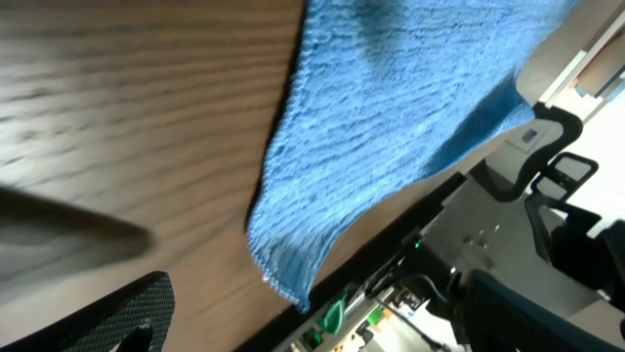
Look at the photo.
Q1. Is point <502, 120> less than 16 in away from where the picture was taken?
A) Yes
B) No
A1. A

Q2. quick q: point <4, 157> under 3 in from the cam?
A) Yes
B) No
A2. A

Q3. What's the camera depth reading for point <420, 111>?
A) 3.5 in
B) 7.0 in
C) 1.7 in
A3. B

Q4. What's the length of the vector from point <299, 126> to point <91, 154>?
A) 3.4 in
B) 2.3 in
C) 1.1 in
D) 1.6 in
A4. B

